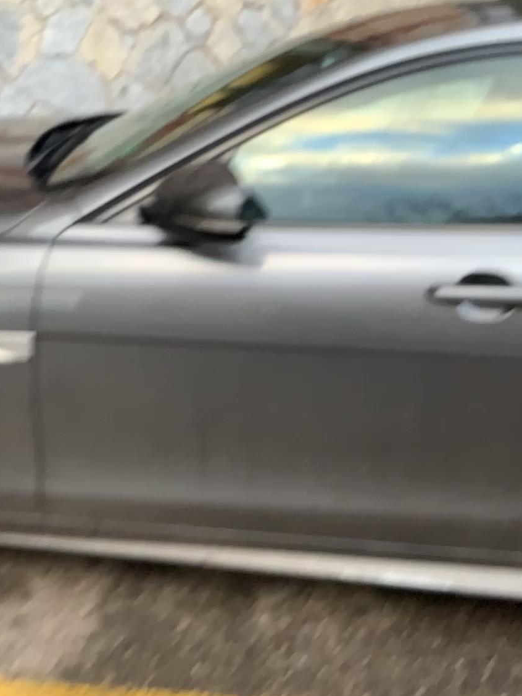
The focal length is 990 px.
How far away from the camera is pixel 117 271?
2.02 meters

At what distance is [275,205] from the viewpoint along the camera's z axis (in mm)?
1998

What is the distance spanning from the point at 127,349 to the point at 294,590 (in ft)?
2.63

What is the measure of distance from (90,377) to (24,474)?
0.96 feet

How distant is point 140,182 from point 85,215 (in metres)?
0.17

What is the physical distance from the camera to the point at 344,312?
198 cm

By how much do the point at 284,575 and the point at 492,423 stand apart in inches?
27.3

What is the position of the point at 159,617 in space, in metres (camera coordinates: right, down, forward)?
(-0.23, 0.62, 2.32)

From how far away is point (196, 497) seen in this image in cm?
216

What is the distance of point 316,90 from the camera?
2.05 m

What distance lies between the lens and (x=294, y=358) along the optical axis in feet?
6.56

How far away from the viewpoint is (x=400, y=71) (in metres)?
2.06

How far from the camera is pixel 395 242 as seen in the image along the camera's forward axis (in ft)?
6.51

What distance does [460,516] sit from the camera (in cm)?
212

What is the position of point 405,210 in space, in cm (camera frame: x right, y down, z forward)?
(29, -28, 199)

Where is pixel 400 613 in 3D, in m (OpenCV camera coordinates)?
(0.33, 0.62, 2.39)
